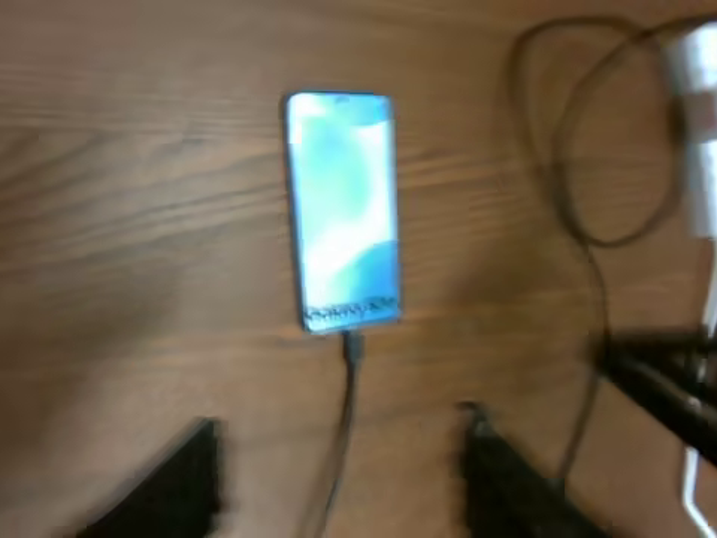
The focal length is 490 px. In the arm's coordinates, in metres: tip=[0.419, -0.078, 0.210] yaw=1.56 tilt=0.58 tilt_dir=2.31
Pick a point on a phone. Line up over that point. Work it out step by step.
Phone: pixel (341, 126)
Going straight down, the gripper lands at: (168, 302)
Gap right in the picture ≈ 0.107 m
Gap up in the picture ≈ 0.110 m
Picture right, in the arm's axes = (cos(yaw), sin(yaw)) = (cos(1.56), sin(1.56)) = (0.011, 1.000)
Picture up, in the arm's axes = (-sin(yaw), cos(yaw)) = (-1.000, 0.011)
Move = gap right × picture right + gap up × picture up = 0.107 × (0.011, 1.000) + 0.110 × (-1.000, 0.011) = (-0.109, 0.108) m
Goal = tip + move = (0.419, -0.078) + (-0.109, 0.108) = (0.310, 0.030) m
Length of the move = √((-0.109)² + 0.108²) = 0.153 m
Lined up before the move (within 0.02 m)? 0.153 ≥ 0.02, so no
